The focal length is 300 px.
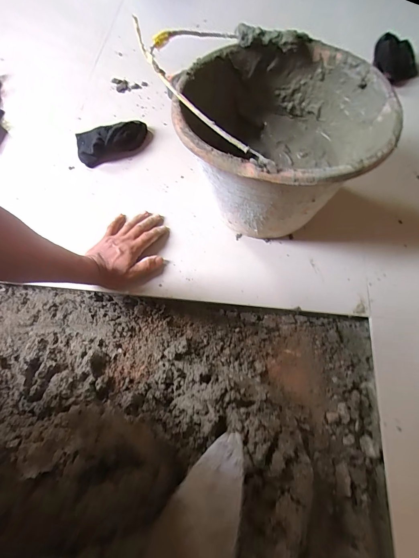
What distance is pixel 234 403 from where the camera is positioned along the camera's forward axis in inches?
15.38

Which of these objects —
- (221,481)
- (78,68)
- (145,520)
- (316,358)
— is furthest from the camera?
(78,68)

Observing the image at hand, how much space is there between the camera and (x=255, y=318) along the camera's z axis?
0.485 m

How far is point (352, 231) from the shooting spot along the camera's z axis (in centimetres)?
56.8

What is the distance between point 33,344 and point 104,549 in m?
0.298

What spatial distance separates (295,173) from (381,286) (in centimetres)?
27.0

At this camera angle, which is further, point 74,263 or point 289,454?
point 74,263

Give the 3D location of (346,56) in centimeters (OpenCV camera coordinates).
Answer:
(18.8, -30.5, 40.5)

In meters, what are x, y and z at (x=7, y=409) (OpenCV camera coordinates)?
(-0.307, 0.198, 0.449)

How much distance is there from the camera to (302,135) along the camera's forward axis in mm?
506

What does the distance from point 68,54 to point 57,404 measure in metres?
0.910

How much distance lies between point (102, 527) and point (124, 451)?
0.082m

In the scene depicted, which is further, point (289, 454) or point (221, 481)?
point (289, 454)

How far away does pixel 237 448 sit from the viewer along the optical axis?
321 millimetres

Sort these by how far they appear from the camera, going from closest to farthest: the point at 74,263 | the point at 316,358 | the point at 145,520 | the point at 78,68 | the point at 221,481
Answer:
1. the point at 221,481
2. the point at 145,520
3. the point at 74,263
4. the point at 316,358
5. the point at 78,68

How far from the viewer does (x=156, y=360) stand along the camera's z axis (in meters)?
0.468

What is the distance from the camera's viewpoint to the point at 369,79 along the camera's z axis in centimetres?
39.1

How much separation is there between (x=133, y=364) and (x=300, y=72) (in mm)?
511

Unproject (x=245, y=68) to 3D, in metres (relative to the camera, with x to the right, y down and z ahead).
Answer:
(0.055, -0.324, 0.454)

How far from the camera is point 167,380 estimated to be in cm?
44.5

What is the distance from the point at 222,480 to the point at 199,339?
210 millimetres

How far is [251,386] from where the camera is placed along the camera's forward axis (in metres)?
0.415

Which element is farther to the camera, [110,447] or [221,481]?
[110,447]
